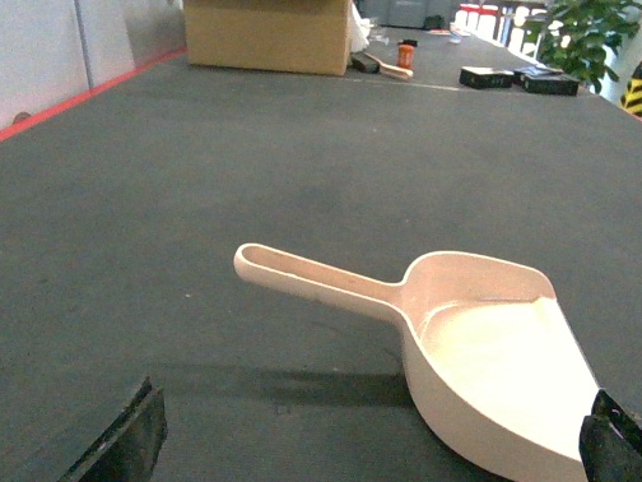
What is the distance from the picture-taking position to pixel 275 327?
1.480 ft

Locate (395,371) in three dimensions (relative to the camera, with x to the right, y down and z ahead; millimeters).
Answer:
(59, 103, 396)

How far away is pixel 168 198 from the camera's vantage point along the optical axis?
2.362 feet

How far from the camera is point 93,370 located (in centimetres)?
38.5

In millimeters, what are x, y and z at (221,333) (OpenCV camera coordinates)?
(-86, 80, 441)

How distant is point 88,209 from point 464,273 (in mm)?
475

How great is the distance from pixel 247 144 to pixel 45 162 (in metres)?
0.338

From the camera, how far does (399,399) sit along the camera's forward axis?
0.370 metres

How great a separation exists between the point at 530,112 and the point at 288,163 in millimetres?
673

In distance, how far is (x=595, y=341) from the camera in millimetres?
426

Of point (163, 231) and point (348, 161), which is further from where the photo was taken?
point (348, 161)

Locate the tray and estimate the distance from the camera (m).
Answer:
[492,357], 0.404 m

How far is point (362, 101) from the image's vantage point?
1340mm

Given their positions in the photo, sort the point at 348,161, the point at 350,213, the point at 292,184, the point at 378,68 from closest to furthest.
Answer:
the point at 350,213 → the point at 292,184 → the point at 348,161 → the point at 378,68

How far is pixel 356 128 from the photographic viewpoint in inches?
42.90

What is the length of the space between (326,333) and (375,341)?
0.043 metres

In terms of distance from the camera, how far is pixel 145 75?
1.506 m

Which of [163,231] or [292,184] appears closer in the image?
[163,231]
